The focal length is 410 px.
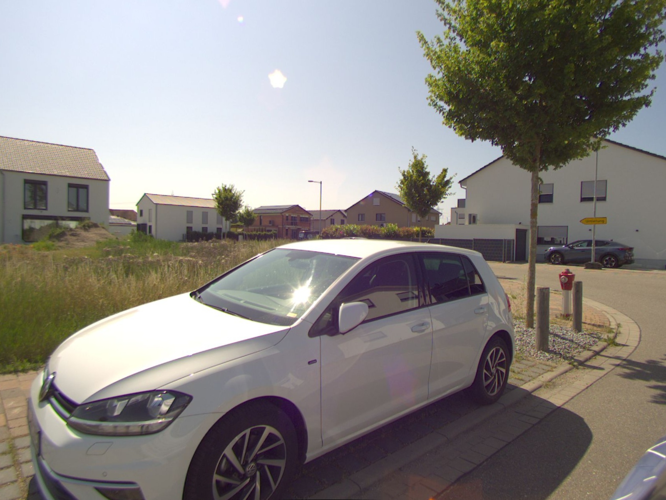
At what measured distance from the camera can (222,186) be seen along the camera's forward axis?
117 ft

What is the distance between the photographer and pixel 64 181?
117 ft

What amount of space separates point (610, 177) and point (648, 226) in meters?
3.63

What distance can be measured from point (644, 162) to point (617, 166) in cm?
135

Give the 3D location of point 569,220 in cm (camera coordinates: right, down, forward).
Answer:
(1594, -192, 2806)

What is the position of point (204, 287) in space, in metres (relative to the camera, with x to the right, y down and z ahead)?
(-1.12, 0.31, 3.57)

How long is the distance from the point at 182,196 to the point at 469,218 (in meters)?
56.4

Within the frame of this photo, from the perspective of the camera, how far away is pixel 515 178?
1196 inches

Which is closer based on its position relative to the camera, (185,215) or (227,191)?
(227,191)

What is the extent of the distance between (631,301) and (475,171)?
2260cm

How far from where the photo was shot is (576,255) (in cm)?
2459

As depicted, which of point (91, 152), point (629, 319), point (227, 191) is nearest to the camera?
point (629, 319)

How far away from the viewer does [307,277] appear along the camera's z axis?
4285mm

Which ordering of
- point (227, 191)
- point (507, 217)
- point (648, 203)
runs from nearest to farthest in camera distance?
point (648, 203), point (507, 217), point (227, 191)

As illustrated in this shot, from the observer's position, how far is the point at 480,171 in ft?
106

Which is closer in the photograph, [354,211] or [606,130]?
[606,130]

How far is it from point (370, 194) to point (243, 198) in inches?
1646

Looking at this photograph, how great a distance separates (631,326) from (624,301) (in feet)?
13.1

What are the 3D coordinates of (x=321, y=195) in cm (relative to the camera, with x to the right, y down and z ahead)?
(-108, -491, 3852)

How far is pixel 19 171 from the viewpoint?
33479 millimetres

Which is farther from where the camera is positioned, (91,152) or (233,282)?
(91,152)

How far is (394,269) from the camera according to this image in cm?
326

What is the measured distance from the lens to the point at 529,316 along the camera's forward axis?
6865mm
